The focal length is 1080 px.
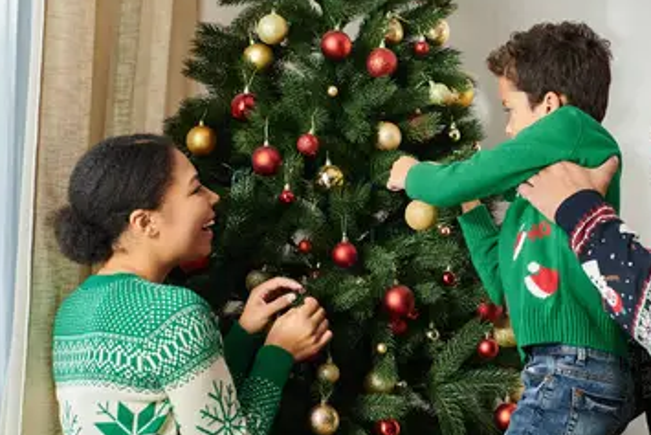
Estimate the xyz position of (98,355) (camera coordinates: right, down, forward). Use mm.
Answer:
(-354, 215, 1723)

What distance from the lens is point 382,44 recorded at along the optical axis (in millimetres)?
2122

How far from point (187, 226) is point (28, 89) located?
17.7 inches

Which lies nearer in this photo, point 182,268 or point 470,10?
point 182,268

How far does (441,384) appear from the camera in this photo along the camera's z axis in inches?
81.0

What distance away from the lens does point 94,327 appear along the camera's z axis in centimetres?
174

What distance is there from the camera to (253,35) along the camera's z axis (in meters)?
2.19

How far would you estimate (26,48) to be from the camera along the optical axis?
2.11 metres

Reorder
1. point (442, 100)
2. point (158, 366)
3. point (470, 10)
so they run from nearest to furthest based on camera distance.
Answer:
point (158, 366) → point (442, 100) → point (470, 10)

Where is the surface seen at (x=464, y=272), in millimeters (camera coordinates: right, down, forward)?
(278, 110, 2140)

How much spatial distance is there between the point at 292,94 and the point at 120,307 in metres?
0.60

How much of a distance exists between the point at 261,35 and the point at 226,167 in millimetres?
277

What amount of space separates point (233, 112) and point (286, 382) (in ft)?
1.76

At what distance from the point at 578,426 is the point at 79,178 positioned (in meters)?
0.92

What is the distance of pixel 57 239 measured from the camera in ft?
6.17

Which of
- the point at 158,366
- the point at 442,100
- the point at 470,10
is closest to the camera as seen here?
the point at 158,366

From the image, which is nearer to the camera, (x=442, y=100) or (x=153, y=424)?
(x=153, y=424)

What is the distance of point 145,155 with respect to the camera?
1853 millimetres

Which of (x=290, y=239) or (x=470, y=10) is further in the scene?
(x=470, y=10)

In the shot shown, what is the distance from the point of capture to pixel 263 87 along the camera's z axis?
2155mm

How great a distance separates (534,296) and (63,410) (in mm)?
803

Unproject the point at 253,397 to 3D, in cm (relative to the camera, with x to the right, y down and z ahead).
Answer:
(-12, 30, 185)

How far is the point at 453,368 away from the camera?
2053 mm
